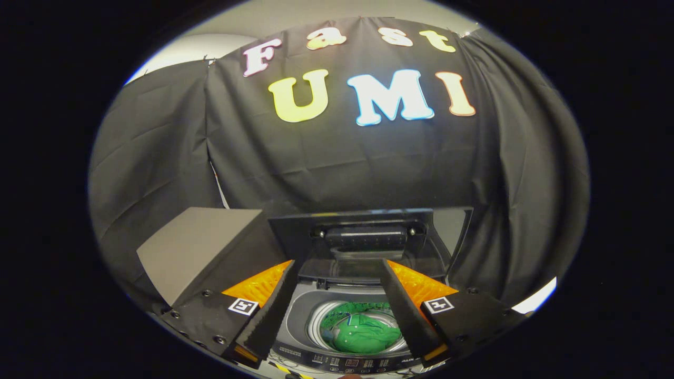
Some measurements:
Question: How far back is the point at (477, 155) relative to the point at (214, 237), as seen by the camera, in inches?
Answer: 16.7

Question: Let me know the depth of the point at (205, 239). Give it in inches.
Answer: 10.1

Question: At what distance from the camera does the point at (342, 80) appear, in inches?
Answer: 25.7

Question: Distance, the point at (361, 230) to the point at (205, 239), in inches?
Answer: 12.2

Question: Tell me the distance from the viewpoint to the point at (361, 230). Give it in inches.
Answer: 11.0

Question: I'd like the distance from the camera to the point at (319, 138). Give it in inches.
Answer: 31.0

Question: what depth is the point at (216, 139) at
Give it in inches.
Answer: 29.6

